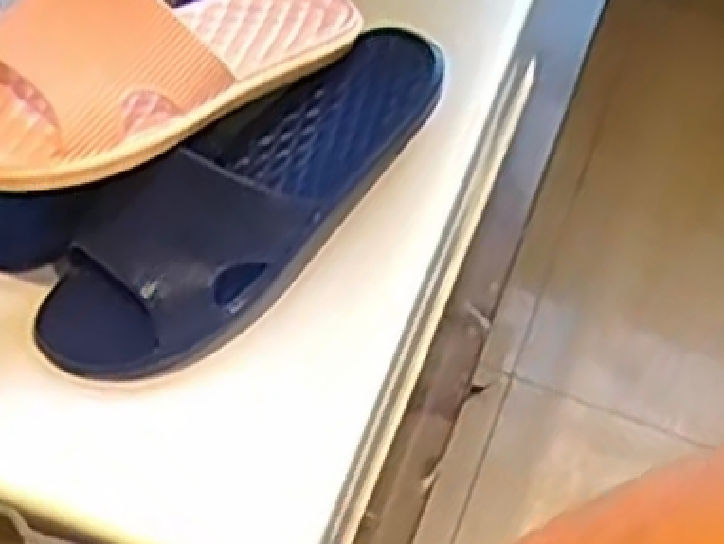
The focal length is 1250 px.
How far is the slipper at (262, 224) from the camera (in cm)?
66.8
